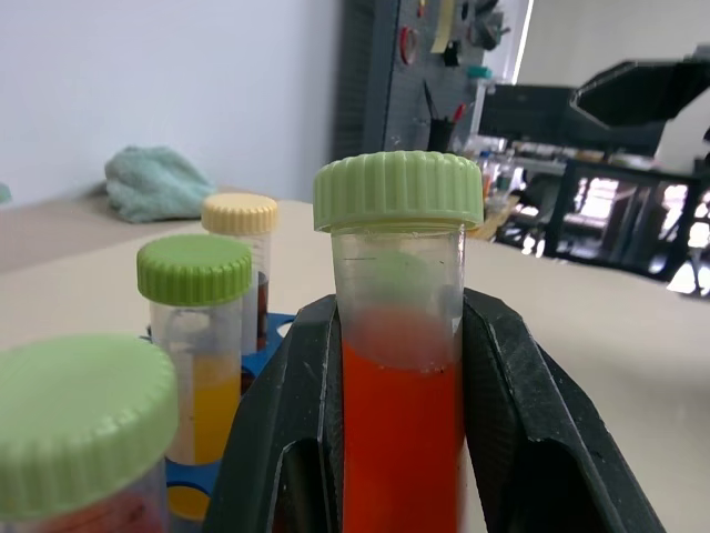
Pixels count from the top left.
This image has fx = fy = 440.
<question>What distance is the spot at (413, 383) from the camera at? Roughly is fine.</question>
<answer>~0.08 m</answer>
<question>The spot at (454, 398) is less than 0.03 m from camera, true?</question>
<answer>No</answer>
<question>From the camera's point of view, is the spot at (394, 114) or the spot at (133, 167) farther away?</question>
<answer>The spot at (394, 114)</answer>
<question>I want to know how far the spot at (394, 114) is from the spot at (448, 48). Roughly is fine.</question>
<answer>~0.37 m</answer>
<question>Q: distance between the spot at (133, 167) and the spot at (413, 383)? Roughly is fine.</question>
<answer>~0.60 m</answer>
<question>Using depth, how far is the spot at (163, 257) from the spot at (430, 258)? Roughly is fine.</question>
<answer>~0.09 m</answer>
